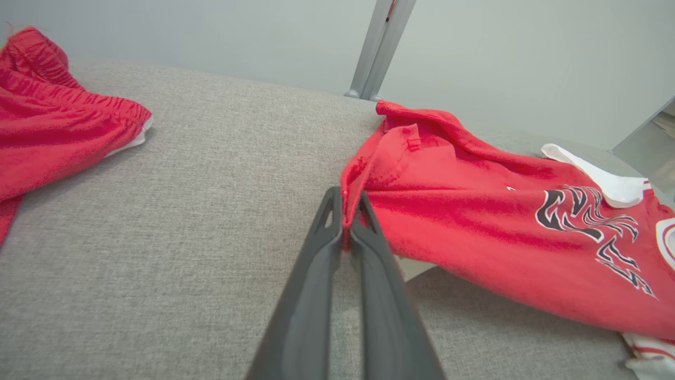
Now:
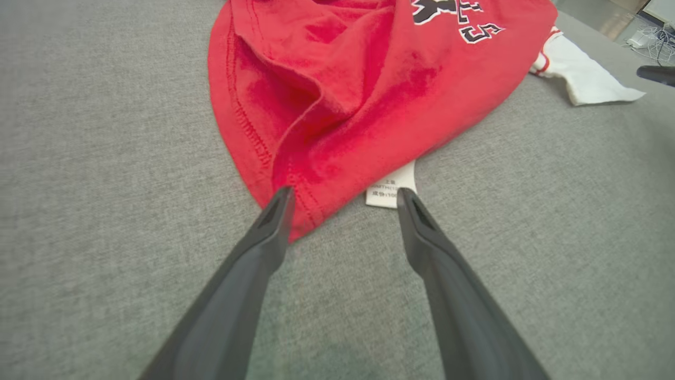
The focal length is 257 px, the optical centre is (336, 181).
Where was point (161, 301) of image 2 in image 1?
out of view
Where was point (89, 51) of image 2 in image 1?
[263, 162]
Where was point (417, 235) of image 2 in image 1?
on the gripper
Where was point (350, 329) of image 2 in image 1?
out of view
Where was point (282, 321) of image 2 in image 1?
out of view
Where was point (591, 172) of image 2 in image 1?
out of view
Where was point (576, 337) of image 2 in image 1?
out of view
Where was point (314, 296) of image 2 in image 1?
out of view
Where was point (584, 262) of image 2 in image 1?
out of view
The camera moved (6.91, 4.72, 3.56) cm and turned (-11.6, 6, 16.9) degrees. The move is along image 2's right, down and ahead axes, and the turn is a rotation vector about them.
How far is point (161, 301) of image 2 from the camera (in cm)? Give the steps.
Same point in image 1: out of view, so can't triangulate
Estimated depth ≈ 8.6 cm
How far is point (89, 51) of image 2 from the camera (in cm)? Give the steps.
Same point in image 1: (263, 162)
Lens distortion: too large to triangulate
Estimated depth ≈ 15.0 cm
